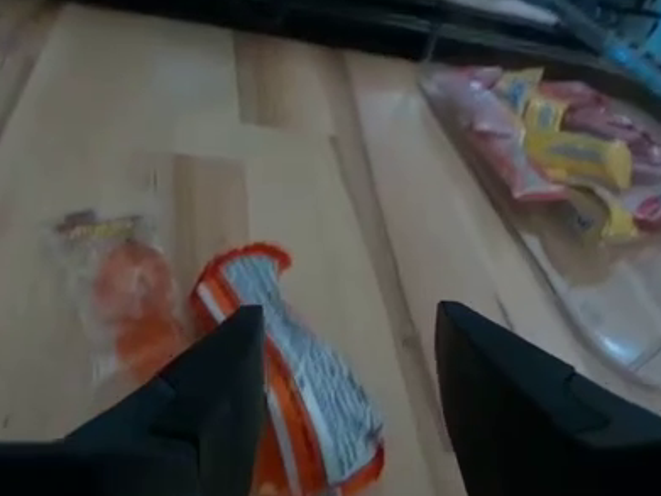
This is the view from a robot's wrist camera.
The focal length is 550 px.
Q: For this image, determine the depth of the orange-and-white candy at (x=289, y=381).
A) 13.2 cm B) 23.9 cm
A: A) 13.2 cm
Q: For this image, determine the depth of the point at (x=68, y=134).
A) 20.7 cm B) 30.9 cm
A: A) 20.7 cm
Q: For this image, determine the depth of the point at (x=63, y=288).
A) 7.8 cm B) 15.5 cm
A: B) 15.5 cm
Q: For this image, determine the depth of the point at (x=80, y=337).
A) 20.9 cm B) 10.1 cm C) 14.6 cm
A: C) 14.6 cm
Q: For this image, determine the depth of the point at (x=223, y=212).
A) 9.7 cm B) 20.0 cm
A: B) 20.0 cm
Q: For this image, determine the depth of the point at (x=16, y=417).
A) 6.7 cm B) 23.6 cm C) 12.6 cm D) 44.4 cm
A: C) 12.6 cm
Q: depth from camera for the point at (x=286, y=173)
A) 22.8 cm B) 178.2 cm C) 89.8 cm D) 45.3 cm
A: A) 22.8 cm
Q: what is distance of the point at (x=81, y=82) to the camera
A) 23.5 cm B) 49.8 cm C) 34.2 cm
A: A) 23.5 cm
